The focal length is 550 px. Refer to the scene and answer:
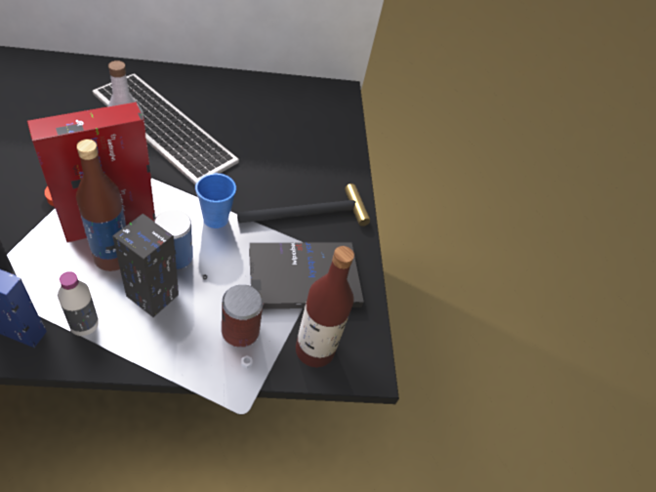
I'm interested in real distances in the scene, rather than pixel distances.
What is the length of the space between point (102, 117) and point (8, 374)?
481 mm

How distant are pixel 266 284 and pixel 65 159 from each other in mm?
442

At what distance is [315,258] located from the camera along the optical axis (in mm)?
1169

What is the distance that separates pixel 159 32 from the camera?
1.481m

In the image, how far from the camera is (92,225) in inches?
38.55

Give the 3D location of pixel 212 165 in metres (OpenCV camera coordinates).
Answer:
(-0.277, -0.193, 1.298)

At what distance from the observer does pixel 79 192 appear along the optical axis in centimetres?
94.0

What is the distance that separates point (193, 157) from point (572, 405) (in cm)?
154.7

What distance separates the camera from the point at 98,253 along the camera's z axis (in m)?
1.044

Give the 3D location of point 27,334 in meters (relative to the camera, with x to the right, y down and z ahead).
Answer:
(-0.523, 0.154, 0.924)

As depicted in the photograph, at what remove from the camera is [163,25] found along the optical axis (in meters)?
1.466

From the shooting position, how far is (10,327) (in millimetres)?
925

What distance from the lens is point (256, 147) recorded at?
54.56 inches

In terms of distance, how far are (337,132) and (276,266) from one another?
1.645ft

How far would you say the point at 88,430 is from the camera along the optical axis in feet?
5.343

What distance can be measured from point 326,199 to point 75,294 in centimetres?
61.7

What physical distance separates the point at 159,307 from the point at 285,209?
0.363m

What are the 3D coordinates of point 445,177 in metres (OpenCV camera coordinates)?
(0.547, -0.322, 2.613)
